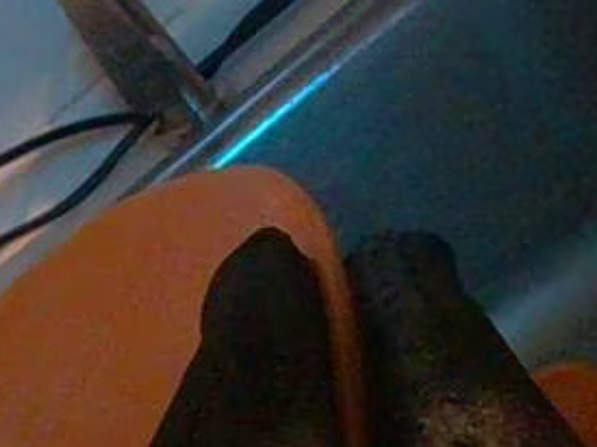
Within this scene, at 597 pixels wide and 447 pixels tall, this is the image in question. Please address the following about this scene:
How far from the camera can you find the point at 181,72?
40.2cm

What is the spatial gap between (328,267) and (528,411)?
0.089 ft

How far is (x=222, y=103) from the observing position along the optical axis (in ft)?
1.377

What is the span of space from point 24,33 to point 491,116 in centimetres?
22.7

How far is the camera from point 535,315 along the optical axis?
43.1 cm

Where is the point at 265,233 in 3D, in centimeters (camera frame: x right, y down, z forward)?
(-0.4, 0.1, 9.3)

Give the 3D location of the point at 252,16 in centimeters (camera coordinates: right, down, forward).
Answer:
(-2.5, -10.7, 45.6)

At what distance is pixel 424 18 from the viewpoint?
386mm

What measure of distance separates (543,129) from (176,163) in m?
0.169

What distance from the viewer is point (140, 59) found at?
37.3 cm

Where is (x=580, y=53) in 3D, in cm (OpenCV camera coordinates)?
(12.4, -7.5, 39.2)

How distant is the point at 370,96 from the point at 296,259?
31.2cm

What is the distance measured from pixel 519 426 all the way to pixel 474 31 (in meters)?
0.344

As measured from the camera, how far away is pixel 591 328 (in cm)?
42.0

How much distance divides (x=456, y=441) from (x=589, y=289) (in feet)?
1.266

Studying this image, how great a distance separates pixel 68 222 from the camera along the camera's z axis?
1.417ft

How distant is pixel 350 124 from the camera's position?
1.290 feet

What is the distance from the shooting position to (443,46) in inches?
15.36
